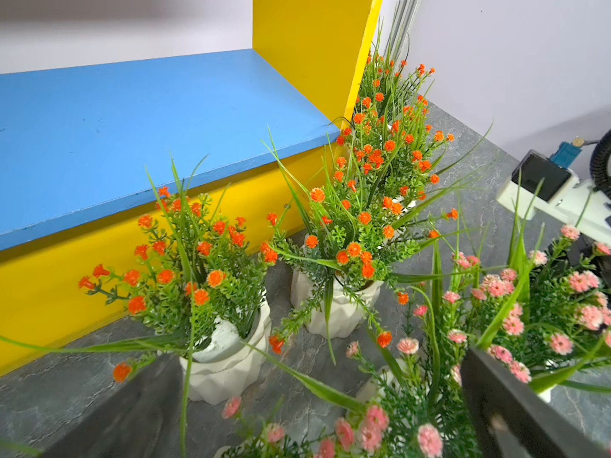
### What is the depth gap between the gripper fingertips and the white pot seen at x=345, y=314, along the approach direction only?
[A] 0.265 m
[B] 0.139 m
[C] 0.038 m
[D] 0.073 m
B

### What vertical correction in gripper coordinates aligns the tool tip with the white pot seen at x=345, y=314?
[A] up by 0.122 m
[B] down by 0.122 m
B

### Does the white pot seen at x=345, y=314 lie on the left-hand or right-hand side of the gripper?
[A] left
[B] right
B

